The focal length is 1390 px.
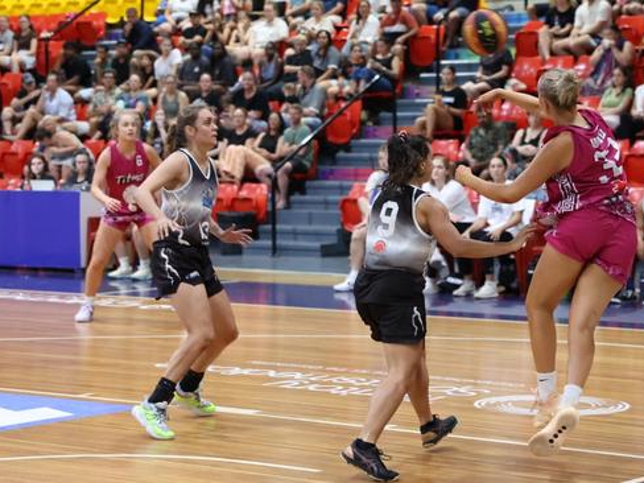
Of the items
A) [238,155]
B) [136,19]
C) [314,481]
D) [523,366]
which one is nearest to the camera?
[314,481]

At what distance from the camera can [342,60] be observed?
21123mm

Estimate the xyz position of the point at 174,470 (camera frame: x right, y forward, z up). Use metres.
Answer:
(-0.73, 6.93, -1.14)

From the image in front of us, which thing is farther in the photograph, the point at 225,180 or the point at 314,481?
the point at 225,180

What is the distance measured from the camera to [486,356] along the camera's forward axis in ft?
36.1

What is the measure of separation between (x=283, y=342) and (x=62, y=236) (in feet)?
24.1

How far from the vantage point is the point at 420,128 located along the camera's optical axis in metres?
18.8

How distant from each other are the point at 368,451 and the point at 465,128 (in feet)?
41.6

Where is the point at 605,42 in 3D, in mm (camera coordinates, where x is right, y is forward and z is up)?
(3609, 17657, 2533)

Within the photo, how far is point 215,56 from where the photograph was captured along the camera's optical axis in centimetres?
2203

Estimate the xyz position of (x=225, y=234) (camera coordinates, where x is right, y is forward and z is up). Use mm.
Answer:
(-569, 8171, 43)

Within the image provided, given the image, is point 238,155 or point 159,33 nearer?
point 238,155

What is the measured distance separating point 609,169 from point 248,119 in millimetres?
13607

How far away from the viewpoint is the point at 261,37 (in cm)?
2259

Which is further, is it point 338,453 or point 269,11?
point 269,11

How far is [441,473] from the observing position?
22.6ft

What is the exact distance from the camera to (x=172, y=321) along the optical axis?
529 inches

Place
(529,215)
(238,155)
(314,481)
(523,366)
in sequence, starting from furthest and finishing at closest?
1. (238,155)
2. (529,215)
3. (523,366)
4. (314,481)

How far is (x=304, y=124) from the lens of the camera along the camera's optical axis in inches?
783

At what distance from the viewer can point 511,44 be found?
20878 millimetres

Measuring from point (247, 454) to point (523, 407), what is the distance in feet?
7.24

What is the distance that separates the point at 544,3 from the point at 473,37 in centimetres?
519

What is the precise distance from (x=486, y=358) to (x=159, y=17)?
15920 millimetres
